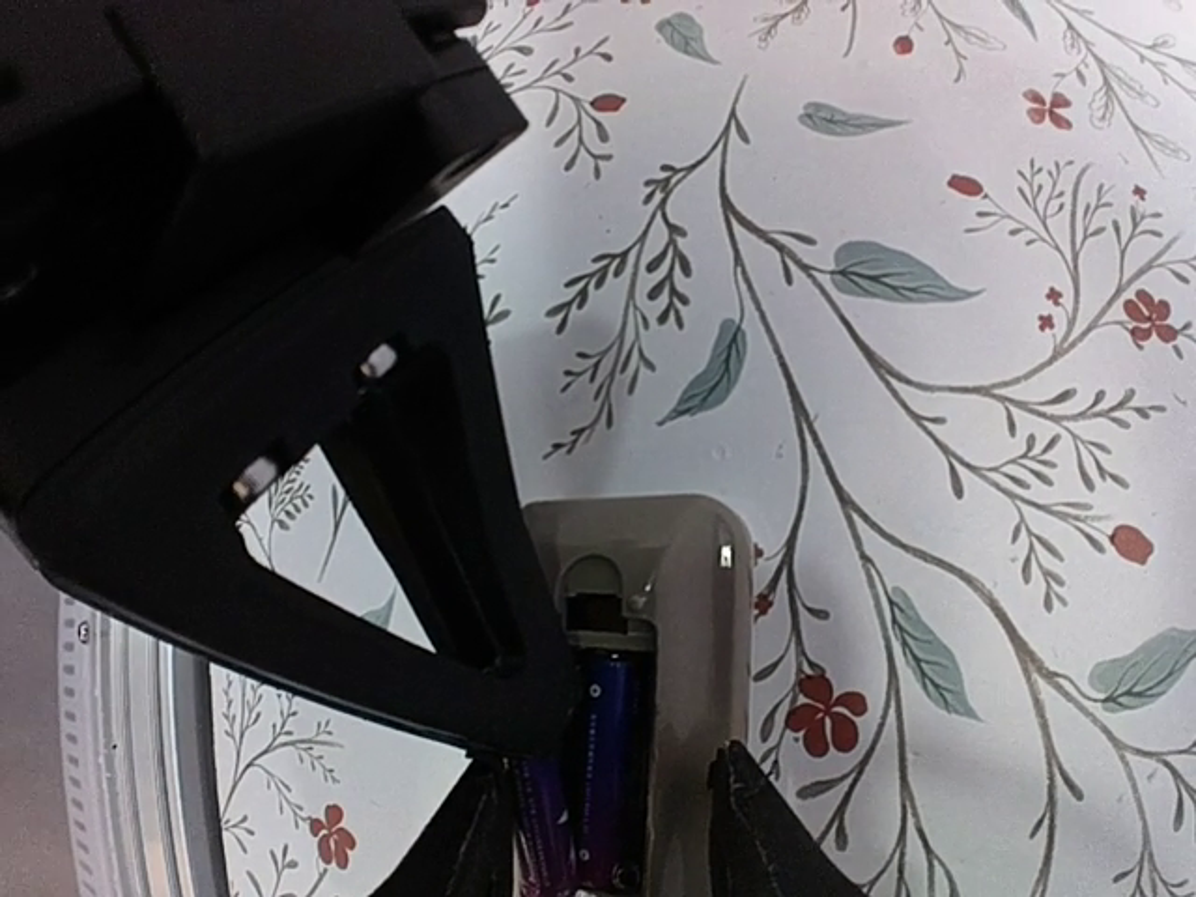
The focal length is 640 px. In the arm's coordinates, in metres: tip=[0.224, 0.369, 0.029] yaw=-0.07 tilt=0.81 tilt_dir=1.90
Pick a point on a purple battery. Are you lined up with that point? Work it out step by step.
Purple battery: pixel (546, 840)
Where the gripper would land, going straight down: (618, 765)
Gap right in the image: about -0.011 m
Gap up in the image: about -0.013 m
Image right, in the arm's axes = (cos(yaw), sin(yaw)) = (cos(-0.07), sin(-0.07)) = (0.998, -0.070)
Image up, in the arm's axes = (-sin(yaw), cos(yaw)) = (0.070, 0.998)
Move = gap right * image right + gap up * image up = -0.011 * (0.998, -0.070) + (-0.013) * (0.070, 0.998) = (-0.012, -0.012) m
Goal = tip + move = (0.224, 0.369) + (-0.012, -0.012) = (0.212, 0.357) m
Length of the move = sqrt((-0.012)^2 + (-0.012)^2) = 0.017 m
Lined up (within 0.02 m)? 0.017 < 0.02, so yes
